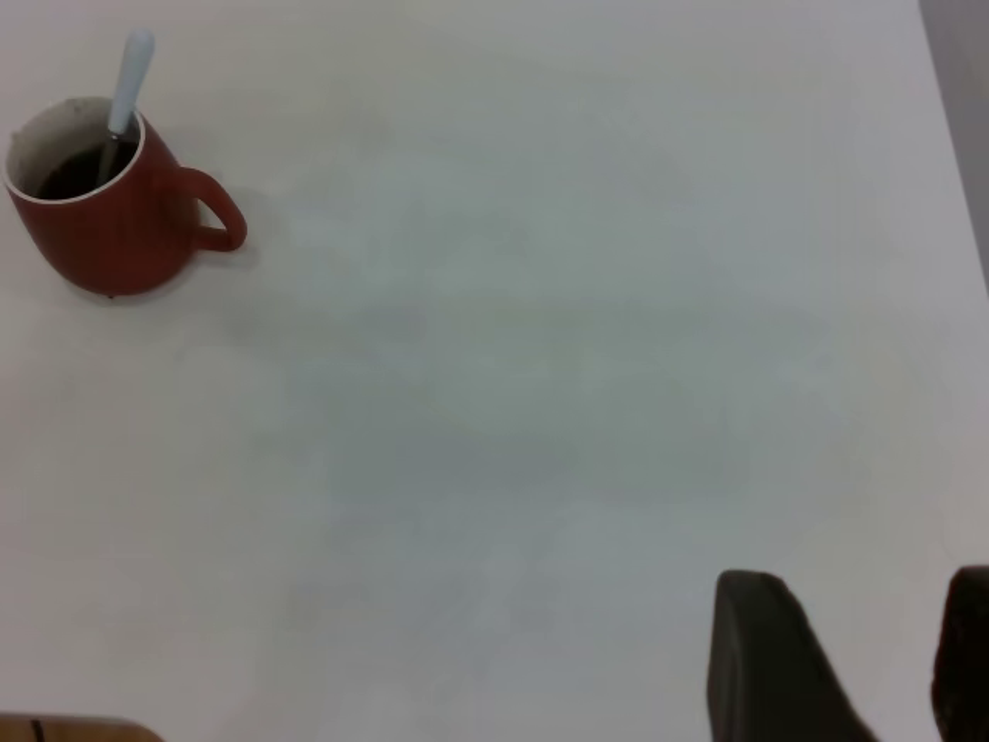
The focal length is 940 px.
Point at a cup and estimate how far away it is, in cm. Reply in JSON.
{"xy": [110, 232], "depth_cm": 51.2}
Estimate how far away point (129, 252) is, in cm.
53.0
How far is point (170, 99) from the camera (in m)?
0.642
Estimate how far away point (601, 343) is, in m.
0.545
